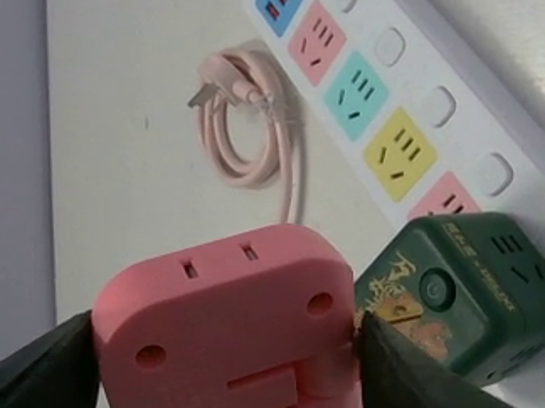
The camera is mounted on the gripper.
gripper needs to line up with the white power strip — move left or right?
Right
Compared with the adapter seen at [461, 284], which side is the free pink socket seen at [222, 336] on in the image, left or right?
Left
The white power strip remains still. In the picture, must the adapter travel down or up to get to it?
Up
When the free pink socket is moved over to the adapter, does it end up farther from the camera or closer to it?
Farther
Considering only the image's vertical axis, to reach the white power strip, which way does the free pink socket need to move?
Up
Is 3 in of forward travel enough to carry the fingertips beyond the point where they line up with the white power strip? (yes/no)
No
